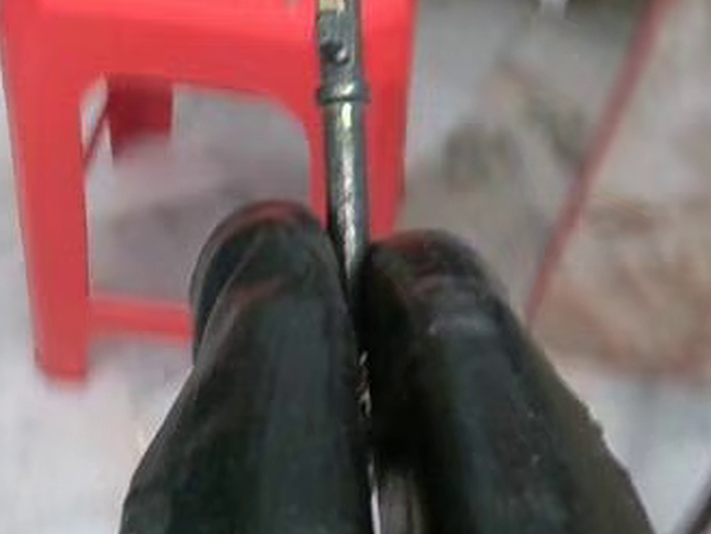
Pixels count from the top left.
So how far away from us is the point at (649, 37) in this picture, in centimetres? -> 43.9 centimetres.
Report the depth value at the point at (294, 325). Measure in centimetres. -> 6.9 centimetres.
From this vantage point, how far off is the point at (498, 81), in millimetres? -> 1174 millimetres.
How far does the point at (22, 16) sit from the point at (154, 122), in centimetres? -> 49.8 centimetres.
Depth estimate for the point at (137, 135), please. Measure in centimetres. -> 102.2 centimetres.
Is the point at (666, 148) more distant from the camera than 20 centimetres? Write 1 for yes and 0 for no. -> 1
